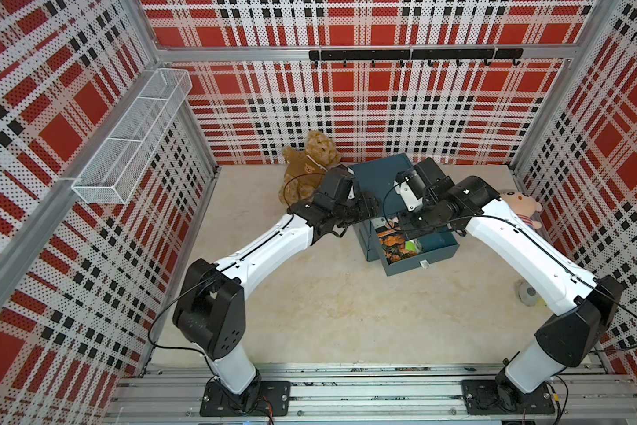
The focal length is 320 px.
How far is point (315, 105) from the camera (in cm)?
109.1
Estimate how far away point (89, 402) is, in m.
0.687
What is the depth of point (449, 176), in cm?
59.2
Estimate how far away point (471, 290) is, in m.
0.914
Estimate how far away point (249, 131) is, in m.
1.173
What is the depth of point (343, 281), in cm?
94.3
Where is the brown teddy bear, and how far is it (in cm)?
(306, 168), 112.0 cm
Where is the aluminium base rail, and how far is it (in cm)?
(338, 389), 77.5 cm
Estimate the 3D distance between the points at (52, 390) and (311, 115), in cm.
93.1
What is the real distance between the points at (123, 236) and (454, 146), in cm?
109.3
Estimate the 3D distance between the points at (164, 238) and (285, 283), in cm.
40.1
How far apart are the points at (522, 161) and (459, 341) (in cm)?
73.4
